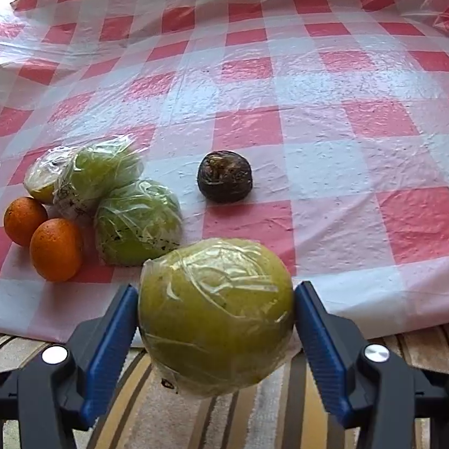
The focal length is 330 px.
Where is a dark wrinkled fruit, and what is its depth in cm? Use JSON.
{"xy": [224, 175], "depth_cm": 21.0}
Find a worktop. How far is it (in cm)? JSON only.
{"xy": [326, 113], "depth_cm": 26.2}
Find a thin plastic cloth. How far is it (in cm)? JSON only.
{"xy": [407, 33], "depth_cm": 35.5}
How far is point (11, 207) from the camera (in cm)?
22.1
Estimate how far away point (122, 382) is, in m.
0.144
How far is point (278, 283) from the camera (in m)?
0.108
